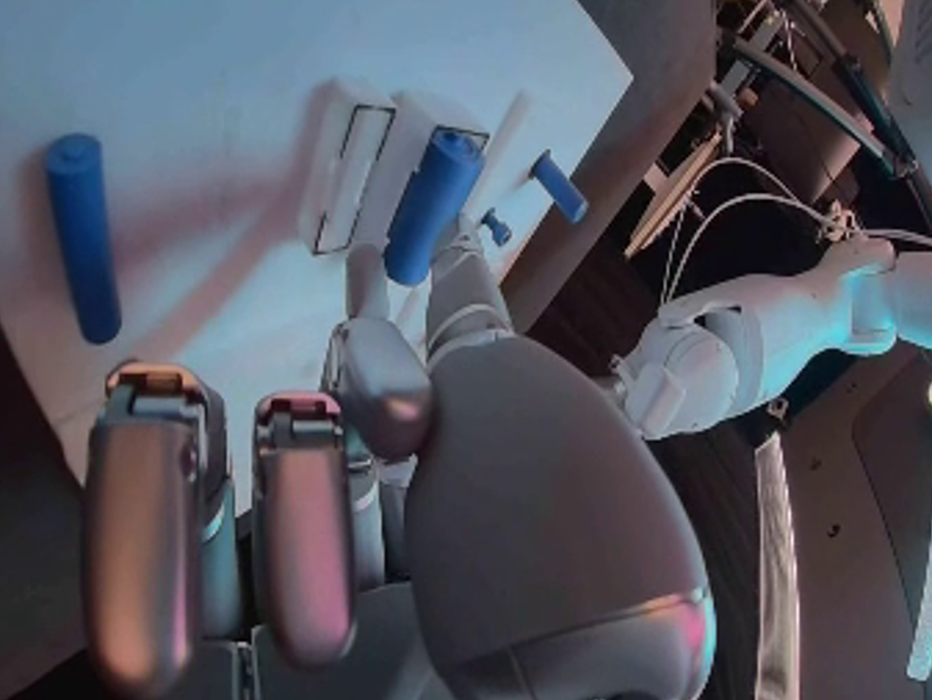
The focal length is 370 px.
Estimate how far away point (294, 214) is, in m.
0.137
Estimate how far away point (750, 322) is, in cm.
29.6
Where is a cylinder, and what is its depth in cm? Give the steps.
Pixel: (430, 203)
Edges: (405, 192), (454, 217)
Size in the image = sqrt((454 - 405)^2 + (217 - 192)^2) = 55 px
True size: about 2.3 cm
Distance from the camera = focal length * true size / size in the image = 370 * 2.3 / 55 = 15.5 cm
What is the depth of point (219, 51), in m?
0.075
